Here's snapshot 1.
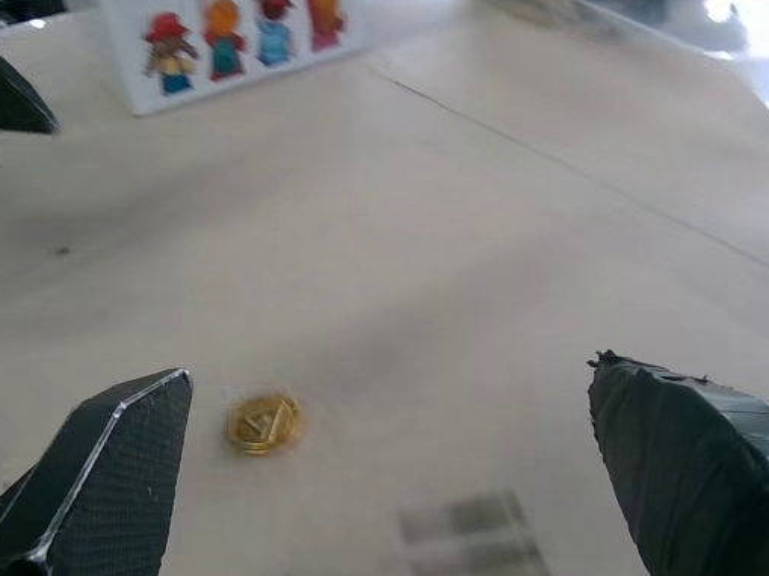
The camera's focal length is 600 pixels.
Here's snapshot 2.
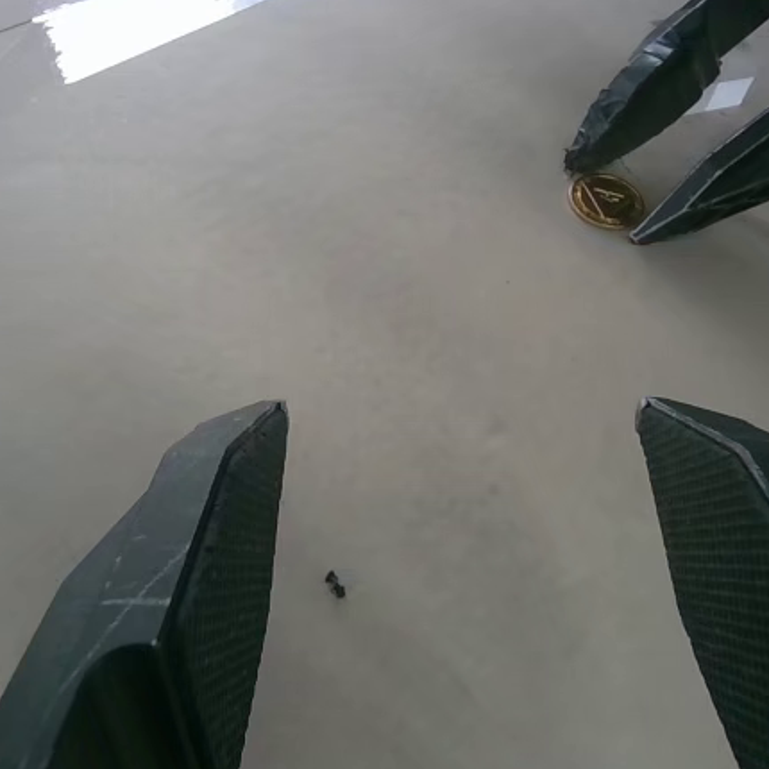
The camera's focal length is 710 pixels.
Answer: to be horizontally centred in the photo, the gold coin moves left.
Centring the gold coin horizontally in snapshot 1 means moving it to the right.
